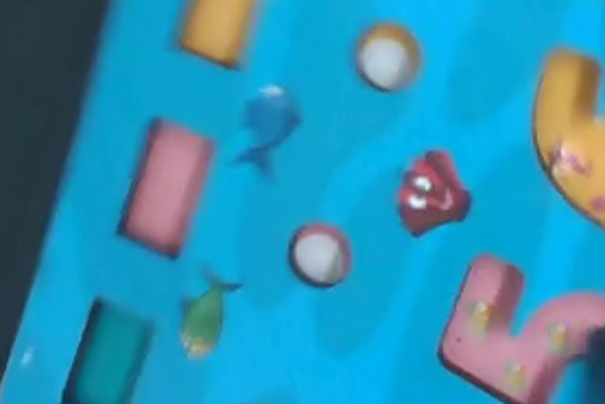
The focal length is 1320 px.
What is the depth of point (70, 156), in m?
0.26
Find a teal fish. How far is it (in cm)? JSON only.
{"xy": [204, 313], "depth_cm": 25.4}
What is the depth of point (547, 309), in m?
0.23
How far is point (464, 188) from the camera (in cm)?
23.3
